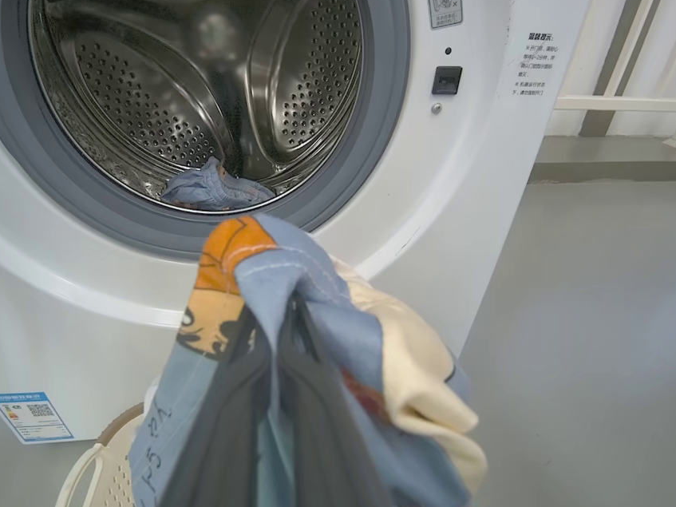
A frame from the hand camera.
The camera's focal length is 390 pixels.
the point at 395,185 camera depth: 36.7 cm
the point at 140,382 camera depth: 42.1 cm
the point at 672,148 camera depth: 141.8 cm
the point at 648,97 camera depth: 133.3 cm
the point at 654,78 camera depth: 129.5 cm
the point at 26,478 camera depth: 45.5 cm
